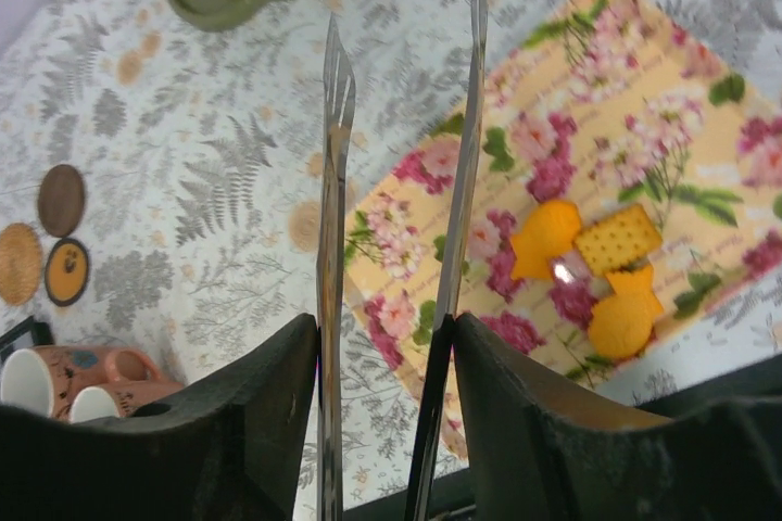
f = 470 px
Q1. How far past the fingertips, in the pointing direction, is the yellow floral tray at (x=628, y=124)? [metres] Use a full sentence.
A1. The fingertips would come level with the yellow floral tray at (x=628, y=124) after a forward move of 0.190 m.

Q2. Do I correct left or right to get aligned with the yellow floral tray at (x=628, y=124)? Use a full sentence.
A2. The yellow floral tray at (x=628, y=124) is positioned to the gripper's right.

